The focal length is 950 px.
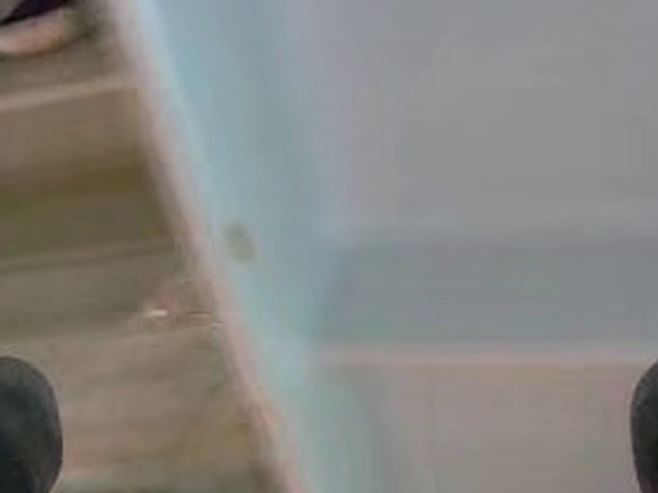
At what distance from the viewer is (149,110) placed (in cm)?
30.3

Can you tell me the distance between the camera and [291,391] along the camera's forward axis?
385mm

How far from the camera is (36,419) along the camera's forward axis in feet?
0.301

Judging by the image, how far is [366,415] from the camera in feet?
1.452

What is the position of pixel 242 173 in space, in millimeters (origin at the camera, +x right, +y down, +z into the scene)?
(-31, -25, 340)

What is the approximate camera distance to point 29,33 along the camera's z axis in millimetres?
592

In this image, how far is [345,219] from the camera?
399 millimetres

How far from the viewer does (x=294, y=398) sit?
38.7 cm

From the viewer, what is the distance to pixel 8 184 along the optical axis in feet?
3.040

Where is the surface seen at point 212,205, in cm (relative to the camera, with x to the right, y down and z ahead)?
(-4.0, -1.3, 32.6)

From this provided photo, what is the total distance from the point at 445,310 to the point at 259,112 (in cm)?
10.7

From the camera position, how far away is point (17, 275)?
812 millimetres

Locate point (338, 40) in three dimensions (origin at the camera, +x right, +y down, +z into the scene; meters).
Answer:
(0.003, -0.073, 0.347)
